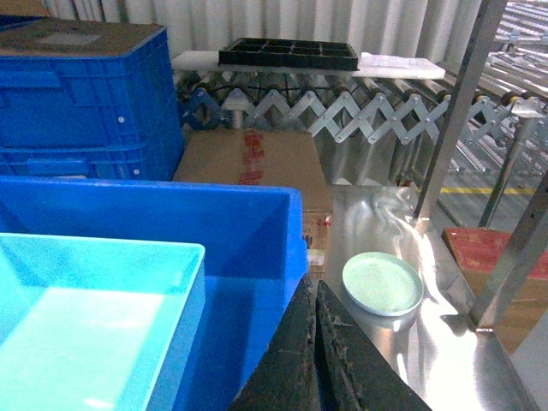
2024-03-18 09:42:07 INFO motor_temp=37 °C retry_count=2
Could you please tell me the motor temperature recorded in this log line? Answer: 37 °C
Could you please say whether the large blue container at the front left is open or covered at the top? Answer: It's open at the top.
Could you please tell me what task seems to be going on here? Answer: A robot or hand-held gripper seems to be handling items around some bins and a metal surface, though the exact task isn't clear.
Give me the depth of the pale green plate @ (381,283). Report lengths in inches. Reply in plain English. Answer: About 32 inches from the camera.
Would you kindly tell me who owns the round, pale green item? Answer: Sorry, the photo can't show that.
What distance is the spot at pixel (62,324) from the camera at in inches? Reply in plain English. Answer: Maybe 19 inches.
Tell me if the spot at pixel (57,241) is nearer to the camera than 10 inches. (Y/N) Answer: N
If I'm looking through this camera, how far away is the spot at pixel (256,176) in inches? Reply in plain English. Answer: It's 34 inches away.
